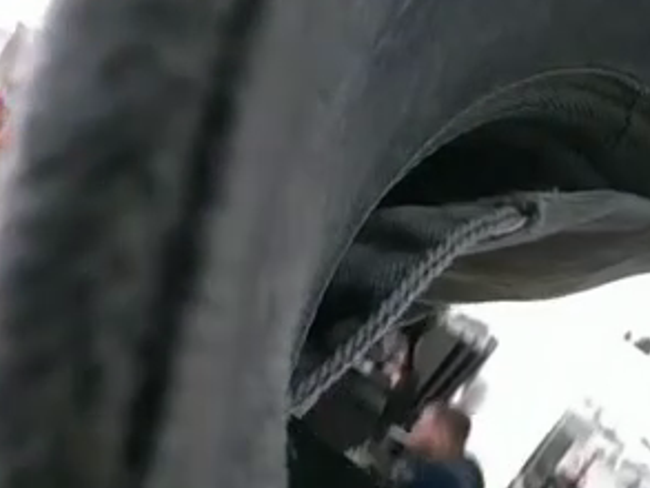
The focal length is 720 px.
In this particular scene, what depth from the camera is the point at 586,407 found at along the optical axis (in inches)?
160.12

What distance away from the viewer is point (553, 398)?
4120mm

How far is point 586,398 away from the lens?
4077 millimetres

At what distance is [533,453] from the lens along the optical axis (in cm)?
409.4

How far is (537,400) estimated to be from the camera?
4136 millimetres

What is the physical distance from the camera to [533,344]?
13.752 feet
